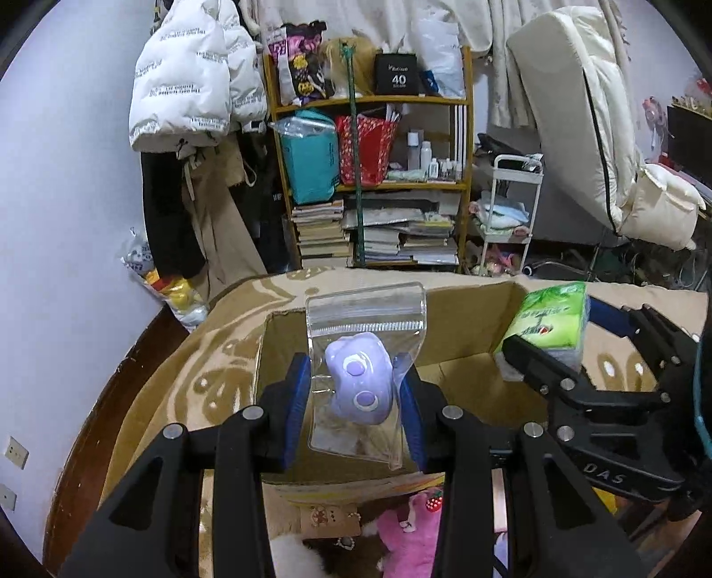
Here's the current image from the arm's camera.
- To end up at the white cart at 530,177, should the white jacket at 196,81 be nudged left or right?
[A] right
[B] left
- A
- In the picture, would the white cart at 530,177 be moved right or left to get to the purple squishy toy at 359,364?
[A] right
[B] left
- B
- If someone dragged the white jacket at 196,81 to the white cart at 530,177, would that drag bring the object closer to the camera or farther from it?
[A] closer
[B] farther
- B
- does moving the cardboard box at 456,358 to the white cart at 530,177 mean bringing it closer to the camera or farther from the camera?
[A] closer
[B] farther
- B
